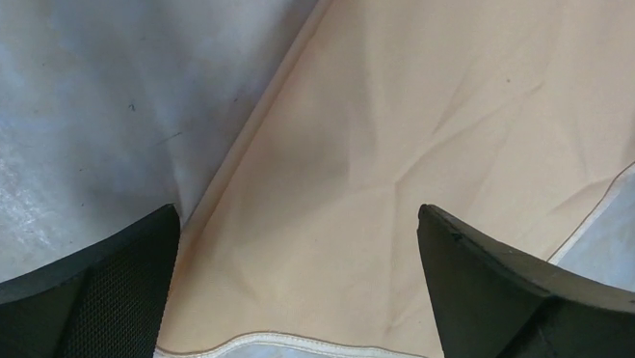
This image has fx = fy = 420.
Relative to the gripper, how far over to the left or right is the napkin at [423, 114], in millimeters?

About 54 millimeters to the right, I think.

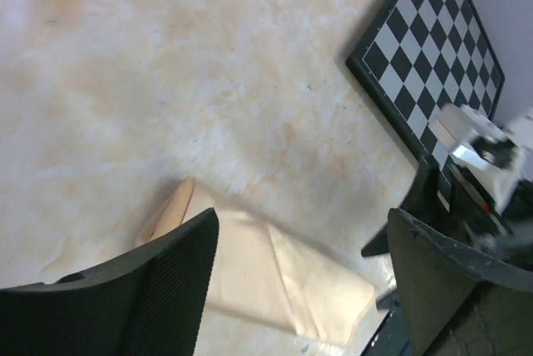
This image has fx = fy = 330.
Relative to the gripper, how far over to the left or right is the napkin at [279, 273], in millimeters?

About 23 millimeters to the left, I think.

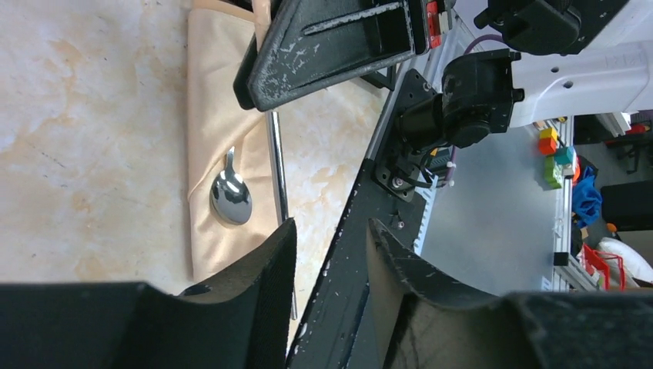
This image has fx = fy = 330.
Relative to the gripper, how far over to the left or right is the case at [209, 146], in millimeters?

About 103 millimeters to the left, I think.

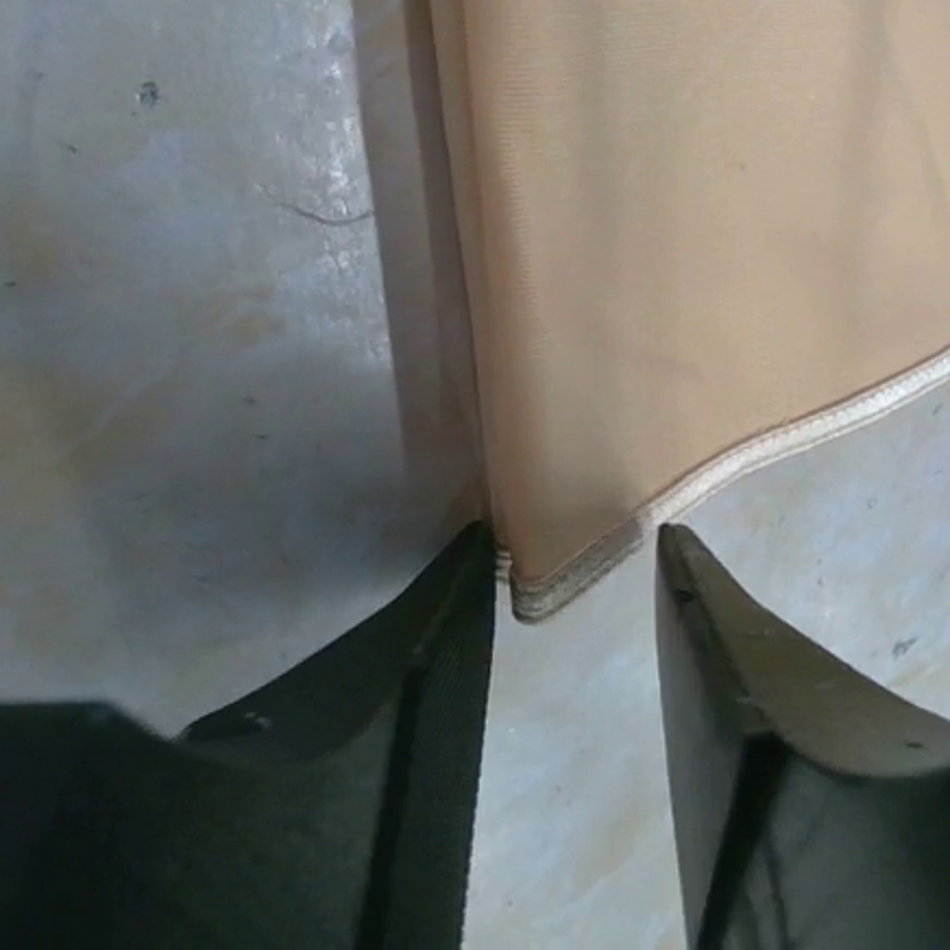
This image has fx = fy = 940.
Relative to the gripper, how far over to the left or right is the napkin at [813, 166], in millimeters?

About 43 millimeters to the right, I think.

